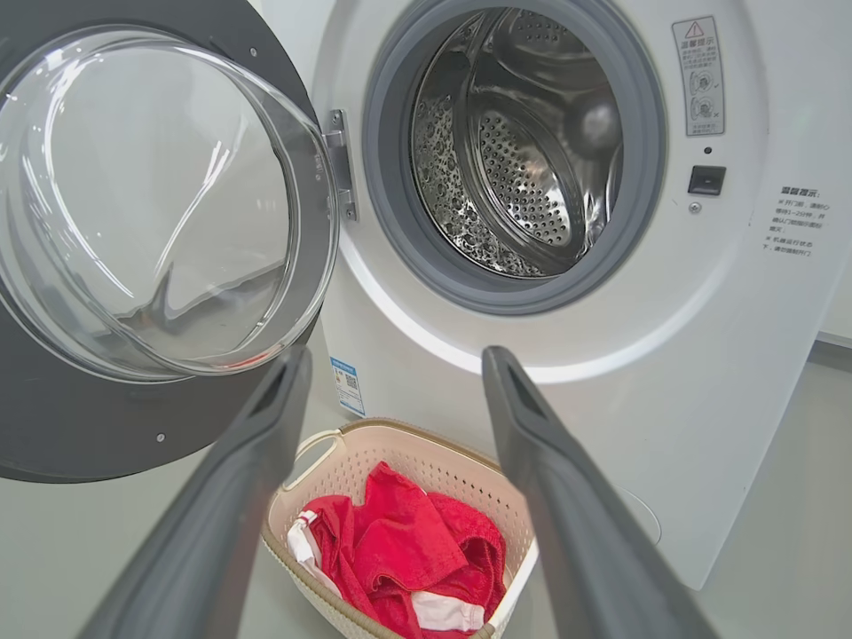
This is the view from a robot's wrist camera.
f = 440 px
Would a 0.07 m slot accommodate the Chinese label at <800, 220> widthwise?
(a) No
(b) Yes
(b)
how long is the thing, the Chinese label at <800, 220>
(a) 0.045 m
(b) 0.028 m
(a)
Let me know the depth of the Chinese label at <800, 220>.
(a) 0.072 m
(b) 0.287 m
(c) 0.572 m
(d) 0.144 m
(b)
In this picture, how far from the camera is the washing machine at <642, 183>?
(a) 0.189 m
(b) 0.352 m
(b)
